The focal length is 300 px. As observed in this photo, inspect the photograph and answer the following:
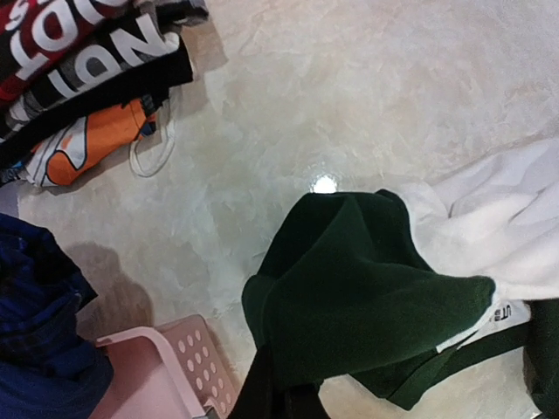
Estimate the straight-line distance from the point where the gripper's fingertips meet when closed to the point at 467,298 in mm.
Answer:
80

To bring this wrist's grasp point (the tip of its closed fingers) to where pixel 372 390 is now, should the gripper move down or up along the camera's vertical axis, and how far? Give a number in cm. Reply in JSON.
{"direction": "down", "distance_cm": 9.5}

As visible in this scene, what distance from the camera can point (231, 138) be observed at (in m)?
0.247

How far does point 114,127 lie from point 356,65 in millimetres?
221

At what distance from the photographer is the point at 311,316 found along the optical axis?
9.0 centimetres

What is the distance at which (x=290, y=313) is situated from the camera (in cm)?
9.2

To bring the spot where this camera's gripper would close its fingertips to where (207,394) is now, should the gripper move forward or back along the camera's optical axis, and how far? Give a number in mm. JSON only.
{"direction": "forward", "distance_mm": 82}

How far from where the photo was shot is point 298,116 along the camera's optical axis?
24.0cm

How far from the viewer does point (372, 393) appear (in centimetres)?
20.4

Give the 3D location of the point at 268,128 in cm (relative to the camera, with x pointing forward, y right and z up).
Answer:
(24.3, -0.7, 6.4)

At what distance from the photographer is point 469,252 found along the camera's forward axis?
17.8cm

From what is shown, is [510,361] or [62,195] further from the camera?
[62,195]

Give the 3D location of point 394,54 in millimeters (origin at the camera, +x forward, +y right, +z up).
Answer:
(232, 106, 137)

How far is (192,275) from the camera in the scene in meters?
0.240

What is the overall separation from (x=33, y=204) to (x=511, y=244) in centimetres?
48.8

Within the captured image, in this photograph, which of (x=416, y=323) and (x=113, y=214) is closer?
(x=416, y=323)

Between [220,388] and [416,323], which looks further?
[416,323]

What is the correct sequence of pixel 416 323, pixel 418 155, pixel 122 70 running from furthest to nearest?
pixel 418 155, pixel 122 70, pixel 416 323

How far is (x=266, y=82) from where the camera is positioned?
0.248 meters

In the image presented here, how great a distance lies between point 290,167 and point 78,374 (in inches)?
8.28

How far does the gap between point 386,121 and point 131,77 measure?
21.0 cm

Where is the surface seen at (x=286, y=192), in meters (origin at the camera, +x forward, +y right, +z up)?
(0.235, 0.008, 0.010)

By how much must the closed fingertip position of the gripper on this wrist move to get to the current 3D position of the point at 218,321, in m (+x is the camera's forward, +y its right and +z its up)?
(0.140, -0.049, -0.045)

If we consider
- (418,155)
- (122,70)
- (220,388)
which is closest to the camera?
(220,388)

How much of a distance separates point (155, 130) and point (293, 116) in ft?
0.423

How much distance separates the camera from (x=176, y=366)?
15.0cm
